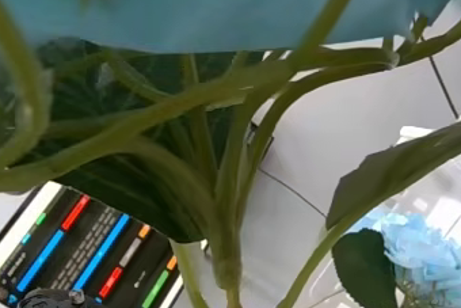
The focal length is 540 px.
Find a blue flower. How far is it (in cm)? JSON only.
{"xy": [449, 281], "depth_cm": 55.3}
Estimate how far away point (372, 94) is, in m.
2.338
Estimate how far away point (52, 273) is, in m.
1.871
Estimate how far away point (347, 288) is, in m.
0.556
